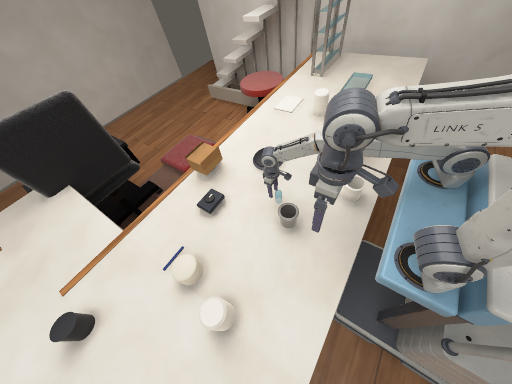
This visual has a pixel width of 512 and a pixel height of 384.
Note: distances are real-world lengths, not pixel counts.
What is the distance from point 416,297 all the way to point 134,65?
15.226 feet

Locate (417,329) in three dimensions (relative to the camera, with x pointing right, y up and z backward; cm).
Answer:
(76.0, -64.7, -90.8)

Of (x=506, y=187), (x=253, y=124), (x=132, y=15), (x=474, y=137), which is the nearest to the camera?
(x=474, y=137)

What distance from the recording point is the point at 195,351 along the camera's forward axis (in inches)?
27.41

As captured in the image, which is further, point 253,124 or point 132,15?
point 132,15

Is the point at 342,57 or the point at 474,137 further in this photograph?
the point at 342,57

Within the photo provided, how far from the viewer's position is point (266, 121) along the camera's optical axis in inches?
58.60

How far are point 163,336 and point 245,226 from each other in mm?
537

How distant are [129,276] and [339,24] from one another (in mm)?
2928

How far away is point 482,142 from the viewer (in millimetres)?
215

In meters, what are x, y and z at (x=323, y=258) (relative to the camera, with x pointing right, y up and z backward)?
(0.290, -0.286, -0.828)

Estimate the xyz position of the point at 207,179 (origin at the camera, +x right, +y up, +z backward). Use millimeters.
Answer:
(-302, 78, -1202)

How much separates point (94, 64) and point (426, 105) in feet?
14.112

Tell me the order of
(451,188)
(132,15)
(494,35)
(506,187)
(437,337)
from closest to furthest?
(506,187), (451,188), (437,337), (494,35), (132,15)

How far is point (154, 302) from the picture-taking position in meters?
0.814

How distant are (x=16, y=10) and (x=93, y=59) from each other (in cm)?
77.2

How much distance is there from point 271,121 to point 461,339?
1.481m

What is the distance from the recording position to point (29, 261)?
40.11 inches

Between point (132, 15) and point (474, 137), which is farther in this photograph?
point (132, 15)

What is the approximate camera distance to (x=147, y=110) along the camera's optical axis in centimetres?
349.9

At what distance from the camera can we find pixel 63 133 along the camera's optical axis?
1.227m

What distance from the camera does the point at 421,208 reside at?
0.621 metres

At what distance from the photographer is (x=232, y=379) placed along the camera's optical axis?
0.638m
